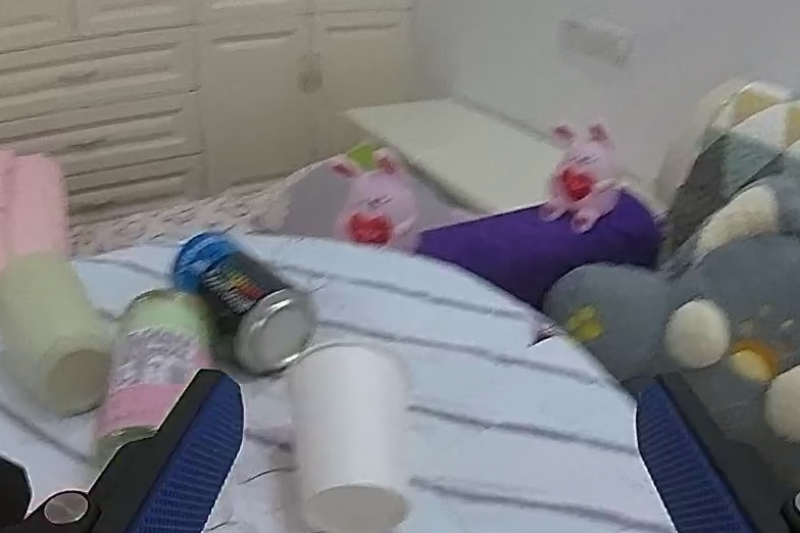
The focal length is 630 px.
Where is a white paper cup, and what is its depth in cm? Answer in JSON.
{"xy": [348, 391], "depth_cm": 31.2}
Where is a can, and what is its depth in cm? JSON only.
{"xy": [263, 322], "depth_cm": 38.9}
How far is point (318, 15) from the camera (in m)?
2.054
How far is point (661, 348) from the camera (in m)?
0.813
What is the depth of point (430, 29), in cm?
213.0
